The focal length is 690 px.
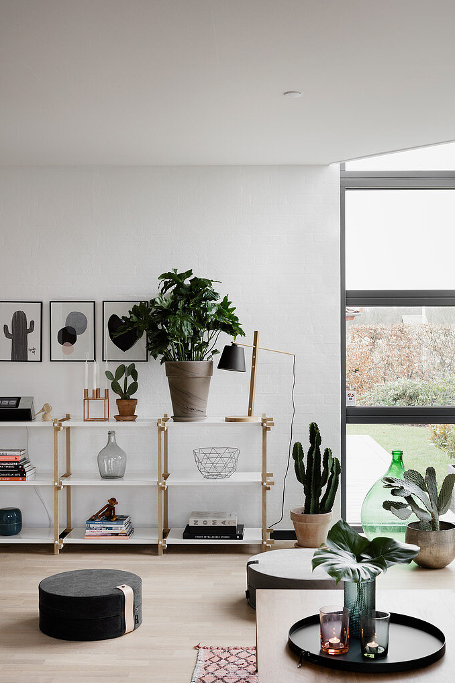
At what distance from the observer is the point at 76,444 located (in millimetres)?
4855

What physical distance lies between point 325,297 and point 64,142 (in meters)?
2.00

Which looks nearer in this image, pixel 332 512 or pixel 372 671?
pixel 372 671

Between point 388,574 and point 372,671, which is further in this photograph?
point 388,574

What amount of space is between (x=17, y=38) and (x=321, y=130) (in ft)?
6.08

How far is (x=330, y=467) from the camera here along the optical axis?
4.40 metres

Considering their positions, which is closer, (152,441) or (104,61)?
(104,61)

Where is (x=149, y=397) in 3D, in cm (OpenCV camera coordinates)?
(-54, 39, 483)

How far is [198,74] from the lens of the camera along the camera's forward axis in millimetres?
3202

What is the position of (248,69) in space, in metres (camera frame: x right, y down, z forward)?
(0.10, -1.23, 3.14)

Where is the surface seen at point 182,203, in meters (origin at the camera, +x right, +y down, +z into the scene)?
(-0.32, -0.96, 4.85)

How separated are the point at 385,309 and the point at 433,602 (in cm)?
274

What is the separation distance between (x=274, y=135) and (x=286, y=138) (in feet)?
0.31

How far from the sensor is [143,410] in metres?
4.83

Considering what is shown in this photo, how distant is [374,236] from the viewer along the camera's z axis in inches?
196

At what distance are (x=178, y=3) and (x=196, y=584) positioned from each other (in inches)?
115

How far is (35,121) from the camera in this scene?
3914 mm

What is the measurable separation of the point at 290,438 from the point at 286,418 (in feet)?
0.46

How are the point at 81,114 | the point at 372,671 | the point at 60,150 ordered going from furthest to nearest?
1. the point at 60,150
2. the point at 81,114
3. the point at 372,671

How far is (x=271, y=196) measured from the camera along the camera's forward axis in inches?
191

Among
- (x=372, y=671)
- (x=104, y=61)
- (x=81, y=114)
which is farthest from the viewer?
(x=81, y=114)

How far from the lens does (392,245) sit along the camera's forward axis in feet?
16.2

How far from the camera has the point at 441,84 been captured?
334cm
